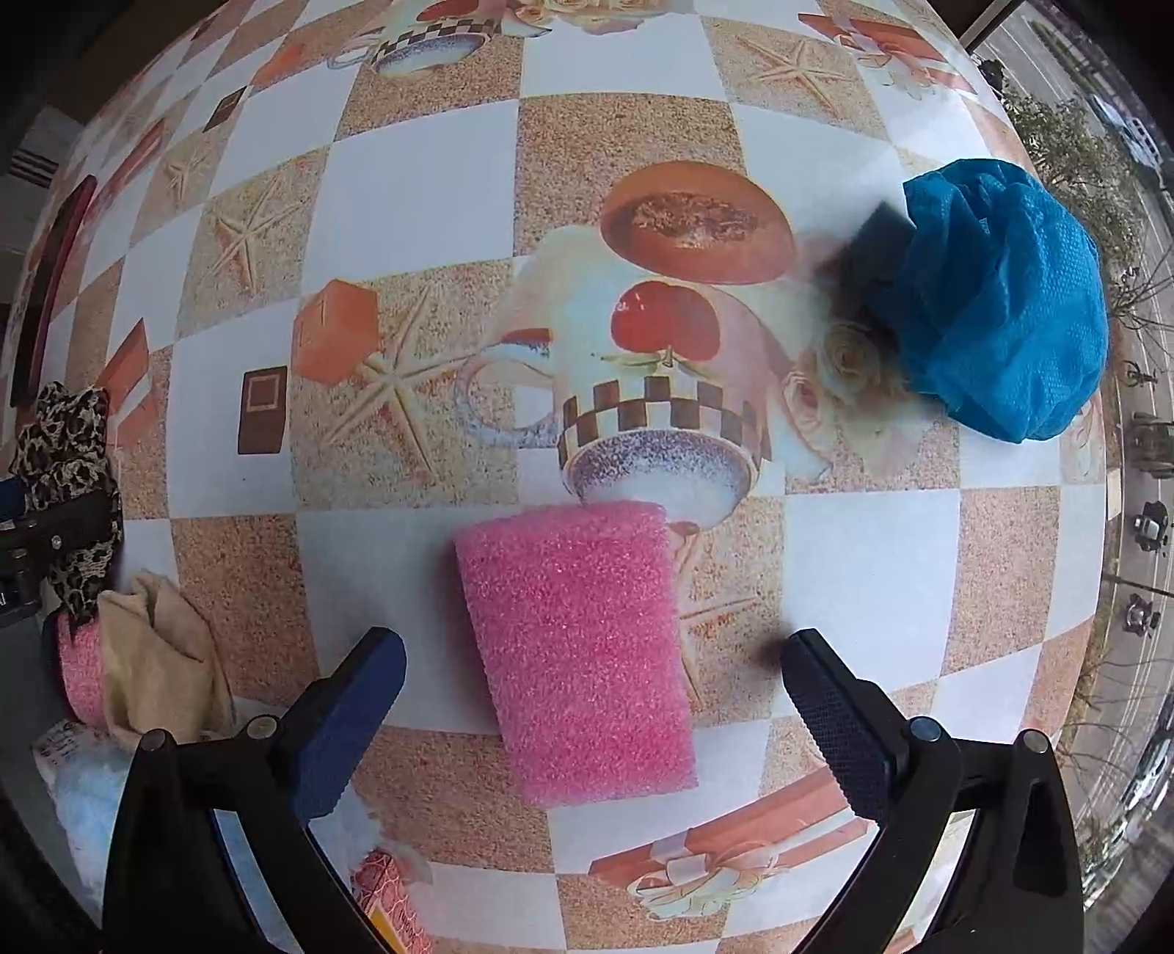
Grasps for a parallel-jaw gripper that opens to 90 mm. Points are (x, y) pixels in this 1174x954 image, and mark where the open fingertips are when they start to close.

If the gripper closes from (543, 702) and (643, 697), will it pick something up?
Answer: No

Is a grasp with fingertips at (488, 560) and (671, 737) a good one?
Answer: No

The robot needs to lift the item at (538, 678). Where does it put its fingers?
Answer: [[456, 673], [718, 633]]

